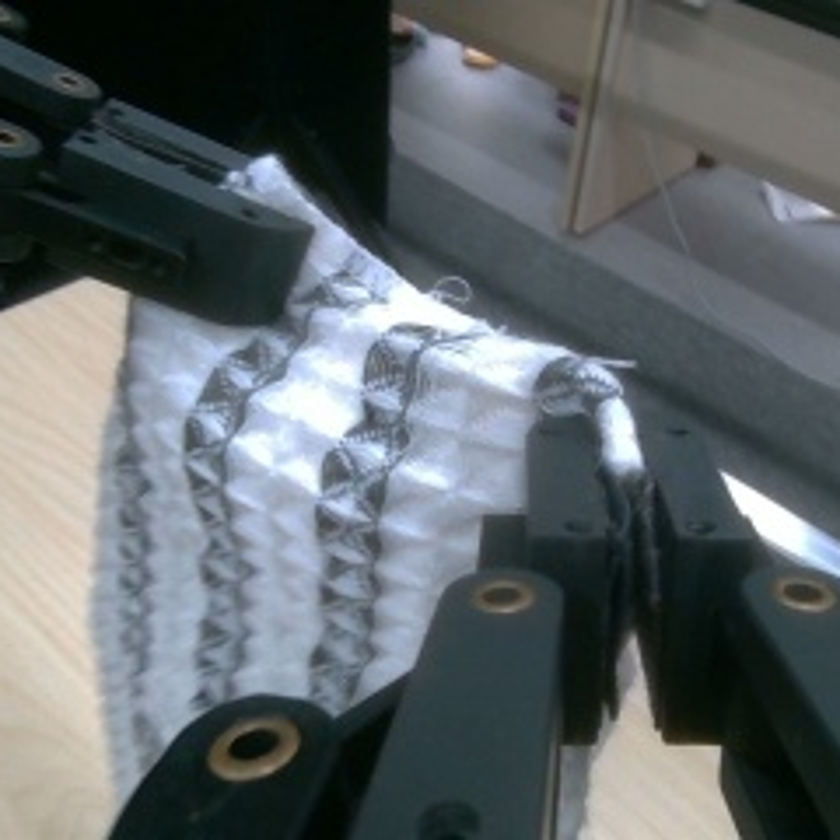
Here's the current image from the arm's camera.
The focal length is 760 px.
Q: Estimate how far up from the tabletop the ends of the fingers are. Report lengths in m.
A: The tips are 0.321 m up.
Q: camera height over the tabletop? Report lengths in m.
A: It's 0.404 m up.
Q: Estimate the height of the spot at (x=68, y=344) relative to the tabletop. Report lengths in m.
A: Its height is 0.000 m.
